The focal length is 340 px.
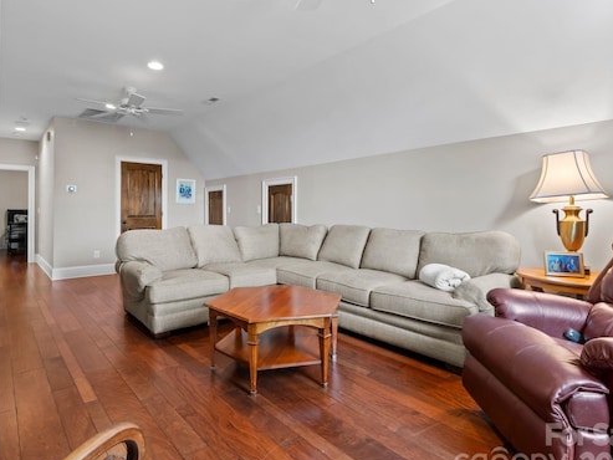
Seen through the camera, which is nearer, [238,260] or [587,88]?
[587,88]

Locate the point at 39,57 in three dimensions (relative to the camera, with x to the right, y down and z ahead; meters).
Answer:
(-2.73, -1.76, 3.17)

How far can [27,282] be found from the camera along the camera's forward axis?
16.1 ft

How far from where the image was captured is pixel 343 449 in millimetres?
1669

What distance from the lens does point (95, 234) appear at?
555 cm

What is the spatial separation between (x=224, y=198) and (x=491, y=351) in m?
5.52

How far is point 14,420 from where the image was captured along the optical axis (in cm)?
173

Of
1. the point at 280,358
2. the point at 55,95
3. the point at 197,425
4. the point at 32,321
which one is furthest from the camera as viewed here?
the point at 55,95

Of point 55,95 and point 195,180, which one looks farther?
point 195,180

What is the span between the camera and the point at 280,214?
216 inches

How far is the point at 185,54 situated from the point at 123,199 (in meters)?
3.60

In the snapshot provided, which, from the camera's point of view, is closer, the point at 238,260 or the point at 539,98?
the point at 539,98

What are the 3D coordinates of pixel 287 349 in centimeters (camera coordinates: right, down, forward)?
(-15, 85, 244)

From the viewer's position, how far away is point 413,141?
12.5ft

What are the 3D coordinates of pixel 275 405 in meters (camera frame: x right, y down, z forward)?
(-0.19, 1.02, 2.01)

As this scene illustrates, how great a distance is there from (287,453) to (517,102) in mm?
3119

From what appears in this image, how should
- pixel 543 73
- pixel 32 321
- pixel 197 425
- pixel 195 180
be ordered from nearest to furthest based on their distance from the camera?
pixel 197 425, pixel 543 73, pixel 32 321, pixel 195 180

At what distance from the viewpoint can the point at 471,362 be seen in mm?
1982

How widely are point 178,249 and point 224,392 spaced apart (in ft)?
6.31

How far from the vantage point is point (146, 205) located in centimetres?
619

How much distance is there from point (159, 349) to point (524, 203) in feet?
11.0

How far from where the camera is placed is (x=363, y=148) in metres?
4.25

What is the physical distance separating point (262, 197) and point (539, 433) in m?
4.79
